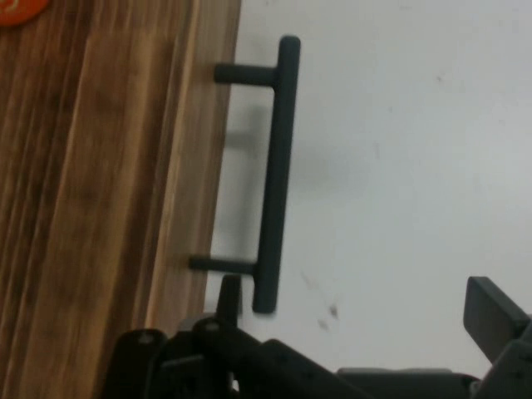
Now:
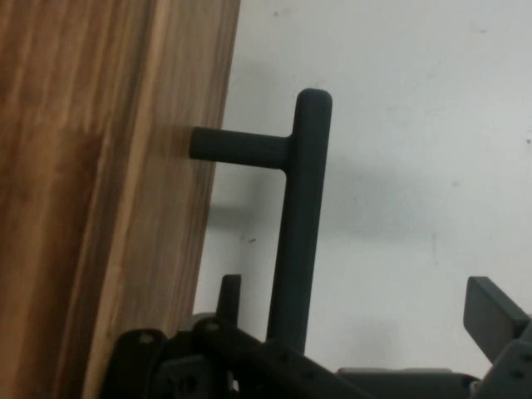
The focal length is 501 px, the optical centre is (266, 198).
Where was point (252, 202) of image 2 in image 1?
[258, 129]
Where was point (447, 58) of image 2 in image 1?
[392, 26]
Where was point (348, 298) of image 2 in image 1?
[327, 190]
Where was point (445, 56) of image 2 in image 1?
[390, 24]
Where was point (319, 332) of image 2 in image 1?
[307, 213]
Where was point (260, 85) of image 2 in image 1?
[262, 49]
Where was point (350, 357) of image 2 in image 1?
[329, 228]
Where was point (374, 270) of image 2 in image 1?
[344, 170]
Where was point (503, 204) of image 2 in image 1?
[432, 122]
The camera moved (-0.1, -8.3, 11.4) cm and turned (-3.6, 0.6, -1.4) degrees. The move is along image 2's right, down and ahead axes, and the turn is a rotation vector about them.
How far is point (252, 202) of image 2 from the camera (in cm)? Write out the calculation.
In image 1: (258, 129)
Lens distortion: small
Corrected for the turn = (258, 129) rotated by (3.6, -0.6, 1.4) degrees = (255, 96)
Disparity in y = 96 − 202 = -106 px
Pixels from centre = 96 − 198 = -102 px
Depth = (focal length × move down − pixels from centre × move ahead) ÷ disparity = (501 × (-8.3) − (-102) × 11.4) ÷ (-106) = (-4158.3 − (-1162.8)) ÷ (-106) = -2995.5 ÷ (-106) = 28.3 cm
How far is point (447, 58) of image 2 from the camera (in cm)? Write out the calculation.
In image 1: (392, 26)
Lens distortion: small
Corrected for the turn = (392, 26) rotated by (3.6, -0.6, 1.4) degrees = (394, -6)
Disparity in y = -6 − 58 = -64 px
Pixels from centre = -6 − 198 = -204 px
Depth = (focal length × move down − pixels from centre × move ahead) ÷ disparity = (501 × (-8.3) − (-204) × 11.4) ÷ (-64) = (-4158.3 − (-2325.6)) ÷ (-64) = -1832.7 ÷ (-64) = 28.6 cm
